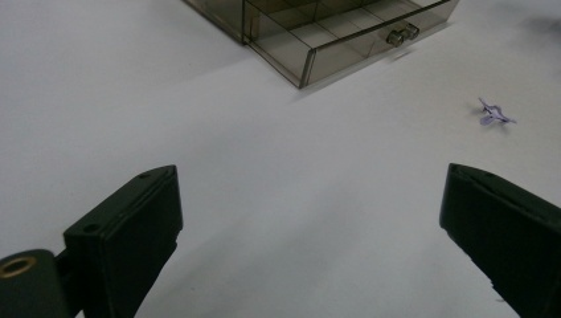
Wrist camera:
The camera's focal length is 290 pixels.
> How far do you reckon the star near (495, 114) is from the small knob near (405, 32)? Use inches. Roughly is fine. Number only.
4
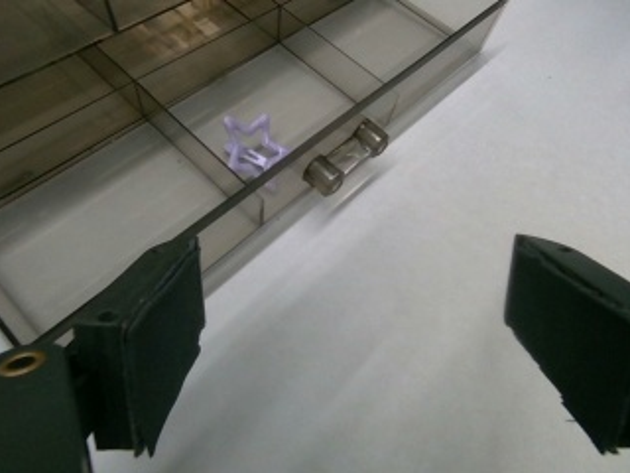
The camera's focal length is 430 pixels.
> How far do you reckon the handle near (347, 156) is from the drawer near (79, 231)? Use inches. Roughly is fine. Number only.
4
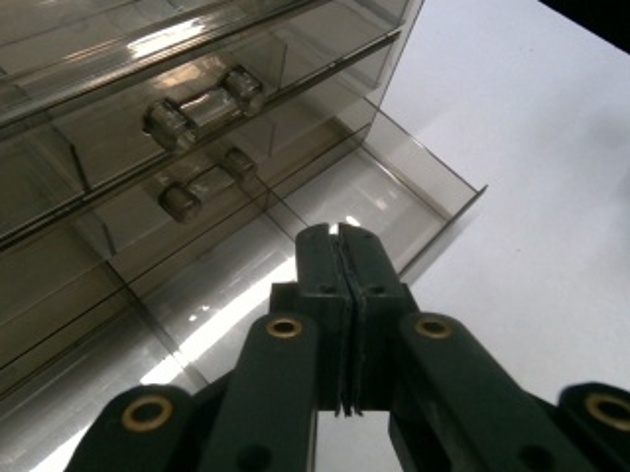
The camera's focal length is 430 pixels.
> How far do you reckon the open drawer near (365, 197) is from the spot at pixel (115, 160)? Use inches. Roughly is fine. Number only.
6
